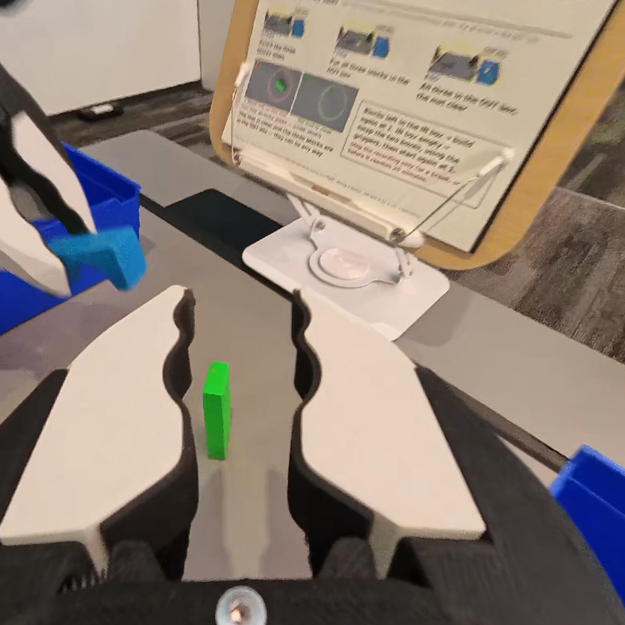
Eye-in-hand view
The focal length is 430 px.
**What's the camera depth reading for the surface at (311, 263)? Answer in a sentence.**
From the lens, the surface at (311, 263) is about 0.547 m away.

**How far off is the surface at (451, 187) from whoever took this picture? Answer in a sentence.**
The surface at (451, 187) has a depth from the camera of 0.355 m.

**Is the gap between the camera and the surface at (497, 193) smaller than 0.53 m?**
Yes.

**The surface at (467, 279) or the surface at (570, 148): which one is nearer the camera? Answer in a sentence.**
Looking at the surface at (467, 279) and the surface at (570, 148), what sits nearer the lens is the surface at (570, 148).

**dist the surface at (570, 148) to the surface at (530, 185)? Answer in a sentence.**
Measured point to point, the surface at (570, 148) and the surface at (530, 185) are 0.031 m apart.

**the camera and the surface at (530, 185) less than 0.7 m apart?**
Yes.

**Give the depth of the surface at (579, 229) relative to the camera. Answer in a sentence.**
Looking through the camera, the surface at (579, 229) is about 2.243 m away.

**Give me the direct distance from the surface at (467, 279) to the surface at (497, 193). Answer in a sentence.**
The estimated distance from the surface at (497, 193) to the surface at (467, 279) is 1.553 m.

